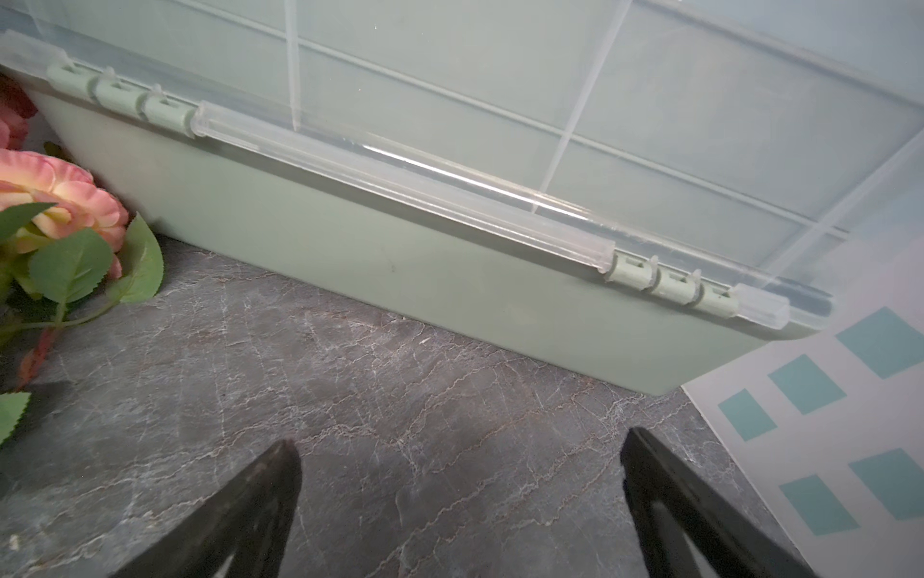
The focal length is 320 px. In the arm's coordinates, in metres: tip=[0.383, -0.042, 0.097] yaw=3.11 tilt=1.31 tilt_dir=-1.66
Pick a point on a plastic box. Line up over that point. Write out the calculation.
Plastic box: at (349, 261)
Going straight down, the gripper lands at: (414, 538)
Offset right in the picture ≈ -0.058 m
Offset up in the picture ≈ 0.112 m
Picture right, in the arm's axes = (cos(yaw), sin(yaw)) = (cos(3.11), sin(3.11)) = (-1.000, 0.032)
Picture up, in the arm's axes = (-sin(yaw), cos(yaw)) = (-0.032, -1.000)
Move = offset right × picture right + offset up × picture up = -0.058 × (-1.000, 0.032) + 0.112 × (-0.032, -1.000) = (0.054, -0.114) m
Goal = tip + move = (0.383, -0.042) + (0.054, -0.114) = (0.437, -0.156) m
Distance to move = √(0.054² + (-0.114)²) = 0.126 m
Lined up before the move (within 0.02 m)? 0.126 ≥ 0.02, so no
